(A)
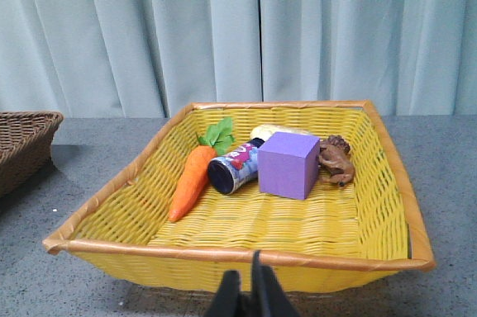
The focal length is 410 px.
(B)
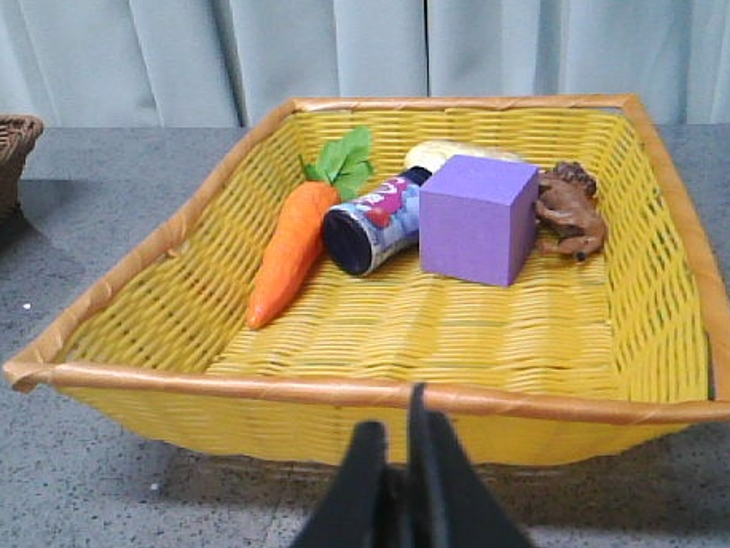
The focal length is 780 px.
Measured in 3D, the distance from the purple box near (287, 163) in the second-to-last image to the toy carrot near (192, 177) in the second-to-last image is 4.6 inches.
